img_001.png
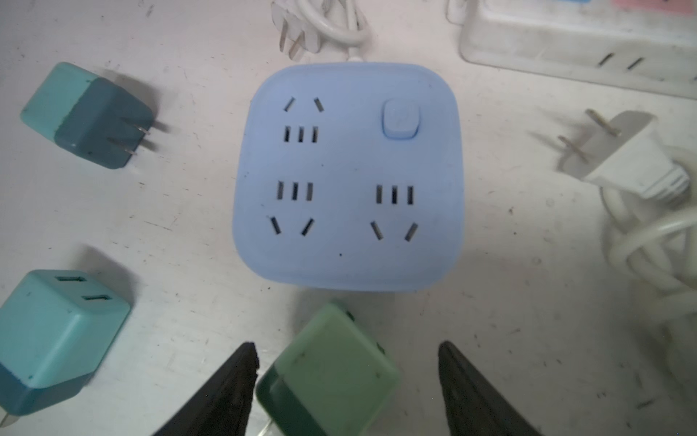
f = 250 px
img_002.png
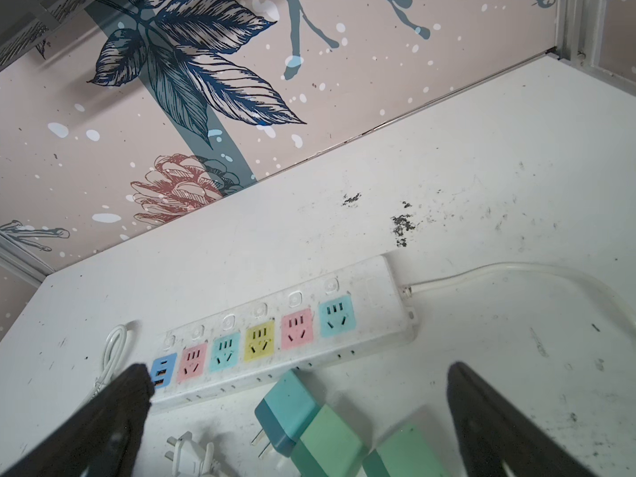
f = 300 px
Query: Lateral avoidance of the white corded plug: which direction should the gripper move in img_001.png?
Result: left
